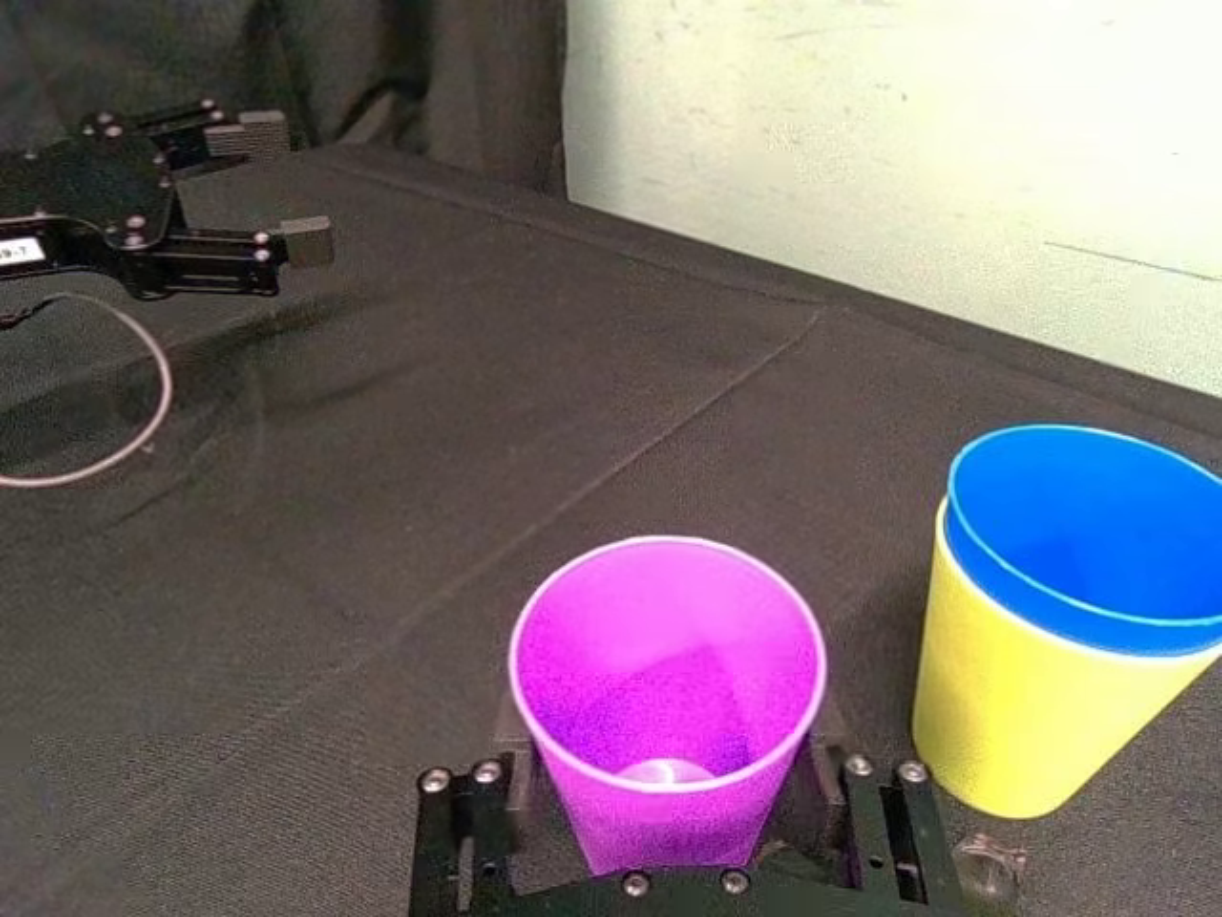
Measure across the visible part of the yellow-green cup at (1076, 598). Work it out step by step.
Real size ≈ 10.3 cm
Opposite edges: (1051, 812), (1096, 431)
Size in the image = √((1096 − 1051)² + (812 − 431)²) = 384 px
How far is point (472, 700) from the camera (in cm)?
24.3
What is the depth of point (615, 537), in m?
0.298
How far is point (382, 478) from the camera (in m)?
0.335
